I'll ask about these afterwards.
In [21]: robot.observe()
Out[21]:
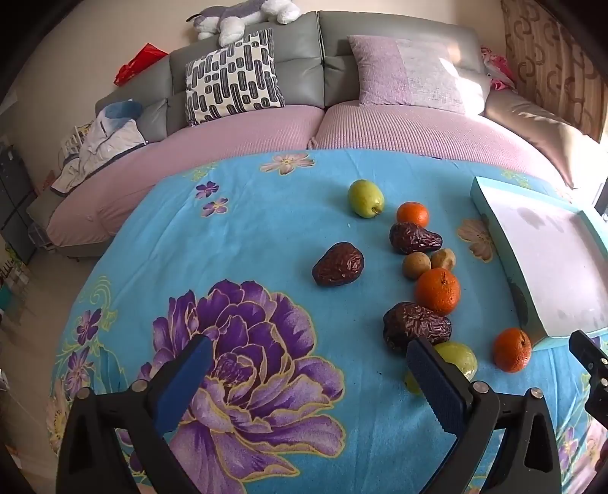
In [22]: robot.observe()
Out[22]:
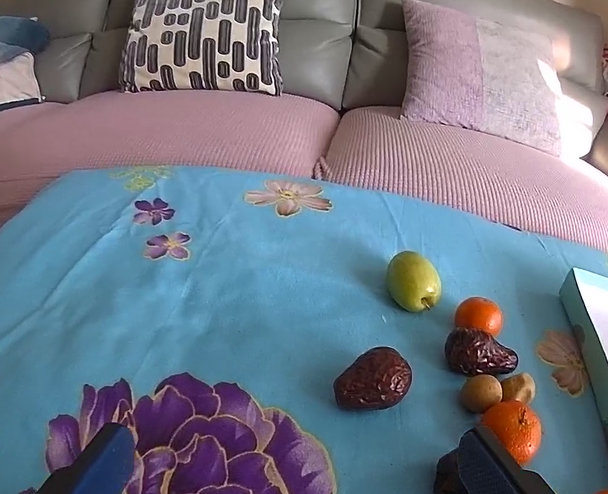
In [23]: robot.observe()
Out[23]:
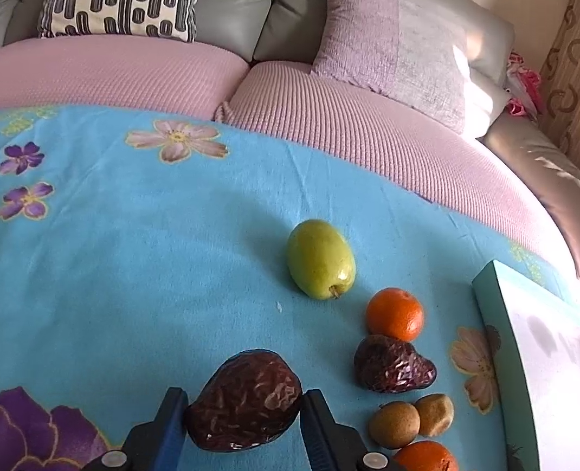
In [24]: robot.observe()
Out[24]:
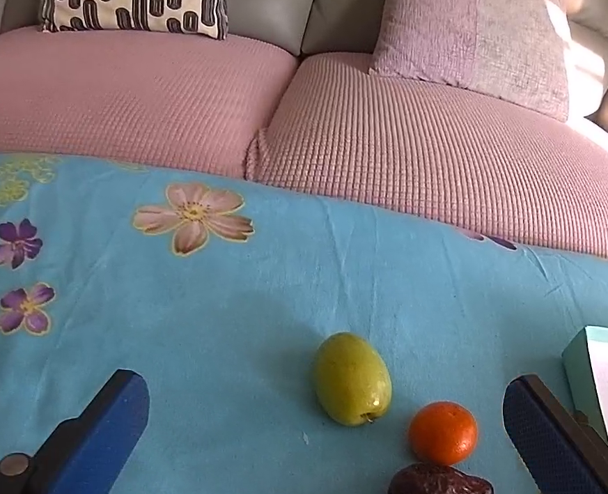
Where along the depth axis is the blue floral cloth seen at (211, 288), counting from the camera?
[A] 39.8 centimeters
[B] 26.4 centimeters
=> [B] 26.4 centimeters
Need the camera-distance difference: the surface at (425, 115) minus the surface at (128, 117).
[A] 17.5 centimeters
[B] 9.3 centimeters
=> [B] 9.3 centimeters
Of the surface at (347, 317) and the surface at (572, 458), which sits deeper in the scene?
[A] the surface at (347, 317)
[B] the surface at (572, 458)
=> [A] the surface at (347, 317)
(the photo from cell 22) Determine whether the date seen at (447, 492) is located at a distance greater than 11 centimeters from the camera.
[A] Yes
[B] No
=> [A] Yes
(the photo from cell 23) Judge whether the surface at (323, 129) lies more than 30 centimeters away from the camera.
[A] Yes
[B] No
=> [A] Yes
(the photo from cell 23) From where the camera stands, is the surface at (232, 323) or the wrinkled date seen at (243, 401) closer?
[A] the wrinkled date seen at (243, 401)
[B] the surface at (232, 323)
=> [A] the wrinkled date seen at (243, 401)
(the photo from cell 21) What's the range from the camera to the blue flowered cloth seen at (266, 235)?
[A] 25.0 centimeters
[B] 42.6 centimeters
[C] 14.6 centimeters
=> [A] 25.0 centimeters
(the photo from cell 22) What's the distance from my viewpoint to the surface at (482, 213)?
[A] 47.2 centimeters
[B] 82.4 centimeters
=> [A] 47.2 centimeters
